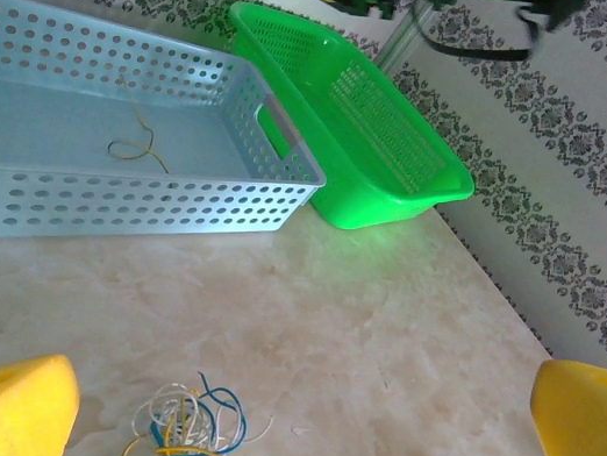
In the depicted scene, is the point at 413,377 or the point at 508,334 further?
the point at 508,334

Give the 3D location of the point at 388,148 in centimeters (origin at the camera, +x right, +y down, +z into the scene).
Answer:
(13.2, -12.3, 70.5)

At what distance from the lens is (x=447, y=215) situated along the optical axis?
81.8 cm

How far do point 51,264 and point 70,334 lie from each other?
0.059 meters

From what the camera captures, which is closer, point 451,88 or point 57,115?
point 57,115

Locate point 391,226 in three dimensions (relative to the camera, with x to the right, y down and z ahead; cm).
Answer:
(12.1, -0.3, 63.4)

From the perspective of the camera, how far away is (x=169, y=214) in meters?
0.384

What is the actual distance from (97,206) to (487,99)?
65.0cm

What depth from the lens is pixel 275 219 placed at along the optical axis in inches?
18.38

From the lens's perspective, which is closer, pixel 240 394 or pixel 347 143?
pixel 240 394

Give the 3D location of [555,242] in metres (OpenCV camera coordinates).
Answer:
(0.381, 0.022, 0.692)

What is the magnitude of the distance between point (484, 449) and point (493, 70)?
22.63 inches

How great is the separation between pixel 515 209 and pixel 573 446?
28.12 inches

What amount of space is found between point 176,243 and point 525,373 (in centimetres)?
45.3

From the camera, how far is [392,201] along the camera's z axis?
1.581 feet

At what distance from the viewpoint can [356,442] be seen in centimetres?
37.7

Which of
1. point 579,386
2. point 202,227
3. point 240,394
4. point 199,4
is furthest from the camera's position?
point 199,4

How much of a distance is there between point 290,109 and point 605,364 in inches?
22.44

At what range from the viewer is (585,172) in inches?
25.88

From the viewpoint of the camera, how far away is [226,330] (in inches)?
14.94

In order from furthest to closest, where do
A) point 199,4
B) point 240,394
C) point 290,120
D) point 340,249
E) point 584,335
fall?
point 584,335
point 199,4
point 340,249
point 290,120
point 240,394

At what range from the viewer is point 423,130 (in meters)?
0.673

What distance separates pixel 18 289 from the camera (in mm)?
311
